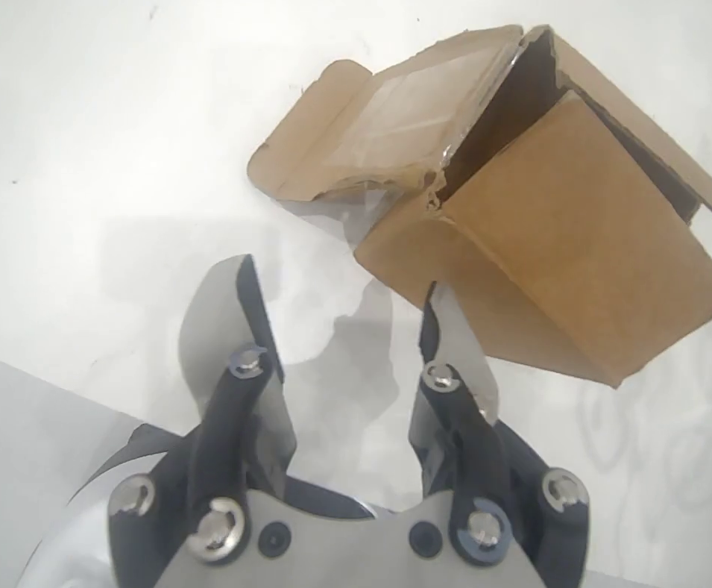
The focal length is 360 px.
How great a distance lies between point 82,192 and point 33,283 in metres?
0.041

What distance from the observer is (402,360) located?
0.171m

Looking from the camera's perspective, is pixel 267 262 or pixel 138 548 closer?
pixel 138 548

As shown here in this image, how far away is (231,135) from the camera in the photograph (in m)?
0.155

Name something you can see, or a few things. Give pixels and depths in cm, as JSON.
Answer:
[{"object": "carton", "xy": [549, 233], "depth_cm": 9.4}]

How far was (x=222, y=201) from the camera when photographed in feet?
0.504

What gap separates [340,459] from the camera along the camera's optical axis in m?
0.163

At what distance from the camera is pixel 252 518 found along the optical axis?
2.43 inches

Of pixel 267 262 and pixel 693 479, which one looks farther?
pixel 693 479

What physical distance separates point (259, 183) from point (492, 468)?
0.139 meters

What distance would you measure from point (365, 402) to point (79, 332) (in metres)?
0.124

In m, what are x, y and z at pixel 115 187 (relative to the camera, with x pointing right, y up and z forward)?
(-0.099, 0.044, 0.144)

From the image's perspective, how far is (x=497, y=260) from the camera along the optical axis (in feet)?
0.320

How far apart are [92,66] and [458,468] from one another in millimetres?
199

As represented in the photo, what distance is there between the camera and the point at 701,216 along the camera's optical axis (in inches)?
8.92

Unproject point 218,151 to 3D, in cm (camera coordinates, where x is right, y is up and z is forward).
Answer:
(-6.0, 6.2, 15.4)

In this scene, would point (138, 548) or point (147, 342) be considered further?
point (147, 342)

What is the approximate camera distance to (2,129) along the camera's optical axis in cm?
13.3
